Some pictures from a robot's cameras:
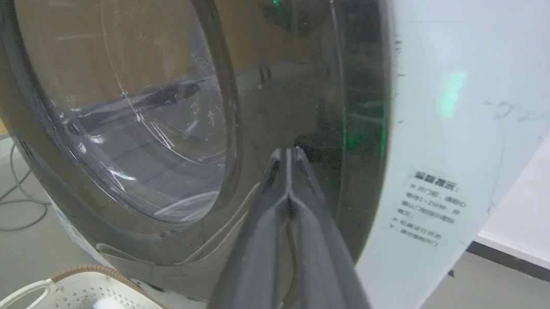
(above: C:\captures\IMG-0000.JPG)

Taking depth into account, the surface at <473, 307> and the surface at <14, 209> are 1.196 metres apart.
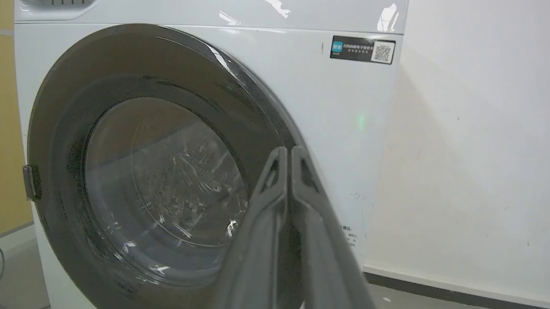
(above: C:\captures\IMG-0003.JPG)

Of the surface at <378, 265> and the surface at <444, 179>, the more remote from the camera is the surface at <378, 265>.
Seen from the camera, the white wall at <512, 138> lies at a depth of 0.660 metres.
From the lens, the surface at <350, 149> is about 0.298 metres away.
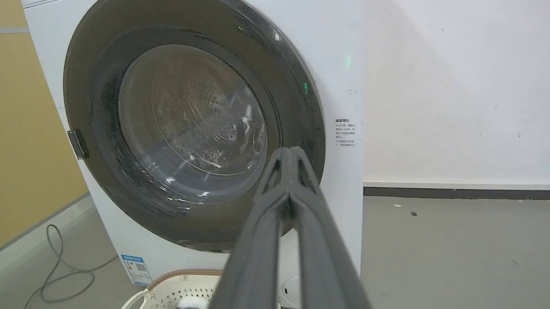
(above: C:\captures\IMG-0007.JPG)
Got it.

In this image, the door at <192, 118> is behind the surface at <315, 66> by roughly 0.144 metres.
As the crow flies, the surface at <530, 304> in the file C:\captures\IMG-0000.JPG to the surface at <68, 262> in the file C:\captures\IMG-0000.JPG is 1.121 metres.
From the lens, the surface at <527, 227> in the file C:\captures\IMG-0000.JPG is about 0.599 metres away.
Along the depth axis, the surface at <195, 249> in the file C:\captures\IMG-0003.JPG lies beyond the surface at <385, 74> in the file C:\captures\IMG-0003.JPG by 0.188 metres.
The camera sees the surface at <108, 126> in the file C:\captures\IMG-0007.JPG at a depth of 0.500 metres.
